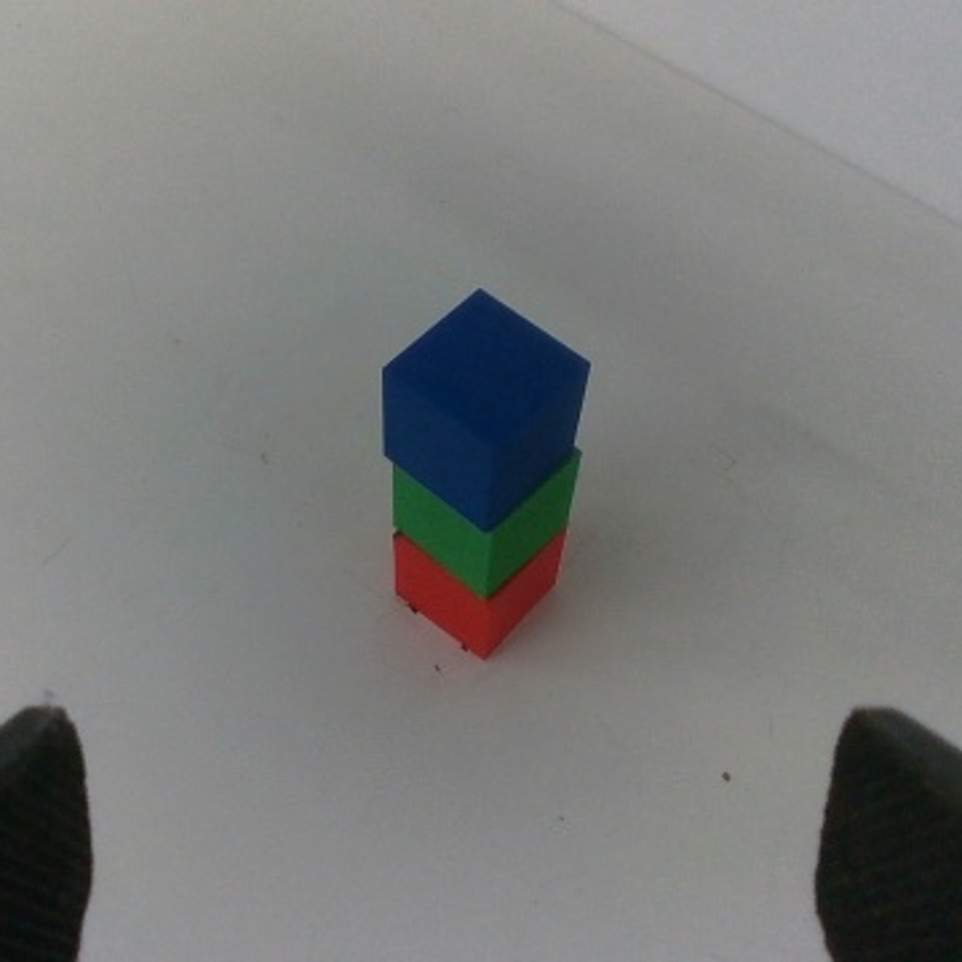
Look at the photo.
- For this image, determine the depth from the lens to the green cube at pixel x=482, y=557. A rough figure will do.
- 44 cm
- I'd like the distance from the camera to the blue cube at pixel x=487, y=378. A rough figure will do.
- 39 cm
